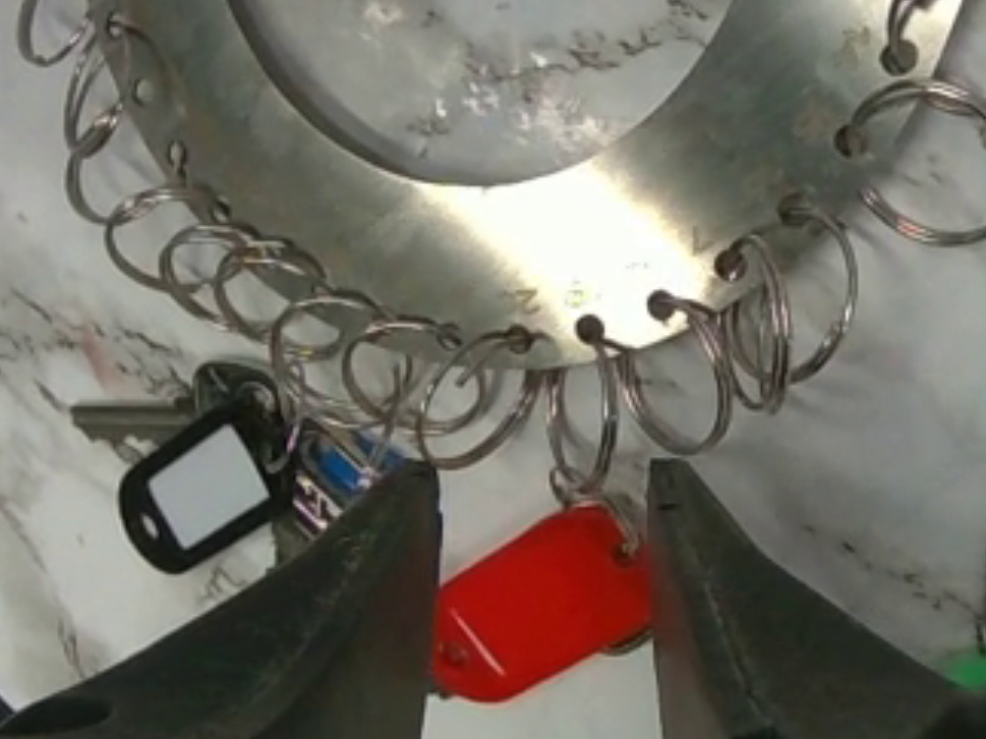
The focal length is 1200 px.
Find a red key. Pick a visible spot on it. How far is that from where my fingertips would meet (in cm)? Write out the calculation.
Where the fingertips would meet: at (539, 489), depth ≈ 14.9 cm
Red key: at (557, 600), depth ≈ 18.4 cm
Ahead = object depth - fingertip depth = 18.4 - 14.9 = 3.5 cm
Right of the fingertips ≈ 0.1 cm
Down from the fingertips ≈ 2.2 cm
Straight-line distance = √(ahead² + right² + down²) = √(3.5² + 0.1² + 2.2²) = 4.1 cm
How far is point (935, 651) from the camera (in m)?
0.167
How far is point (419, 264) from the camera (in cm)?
18.0
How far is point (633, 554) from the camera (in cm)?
17.8
